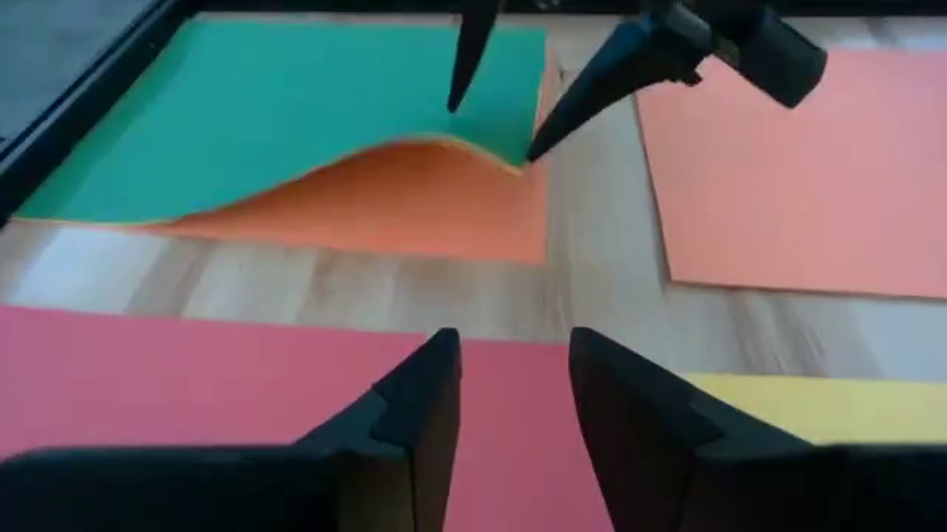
my fingertips and the orange sheet seen at (x=415, y=200), less than 10 cm apart?
No.
What's the camera depth reading for the pink-red sheet seen at (x=176, y=386)? Answer in cm.
Roughly 20.9 cm.
How should I move, left or right, to get my gripper in line with the pink-red sheet seen at (x=176, y=386)?
Left.
